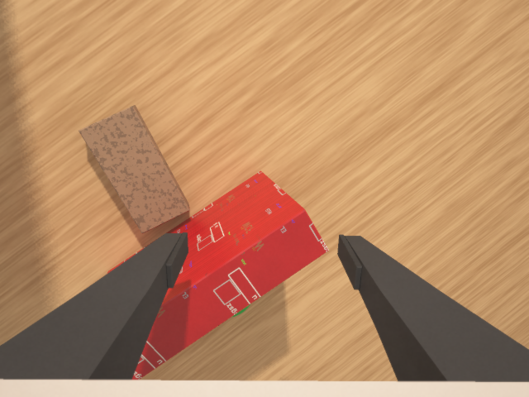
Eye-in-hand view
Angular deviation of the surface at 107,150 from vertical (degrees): 90
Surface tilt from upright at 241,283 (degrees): 90
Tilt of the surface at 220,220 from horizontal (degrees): 90
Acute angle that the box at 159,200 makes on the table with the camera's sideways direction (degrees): 67
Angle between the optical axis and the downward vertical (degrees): 22
